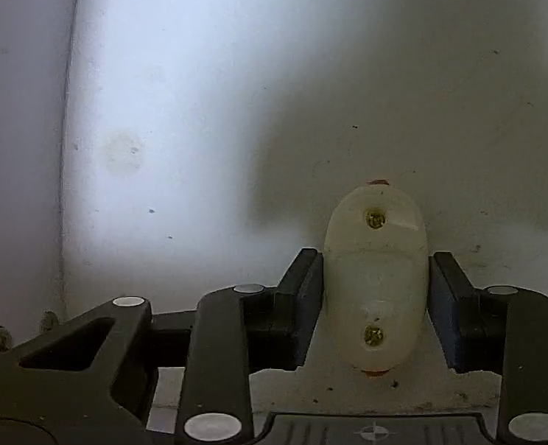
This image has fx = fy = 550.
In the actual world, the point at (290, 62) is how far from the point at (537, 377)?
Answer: around 0.144 m
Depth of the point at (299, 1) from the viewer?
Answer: around 0.186 m
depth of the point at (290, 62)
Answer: around 0.187 m
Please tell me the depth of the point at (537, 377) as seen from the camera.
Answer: around 0.071 m
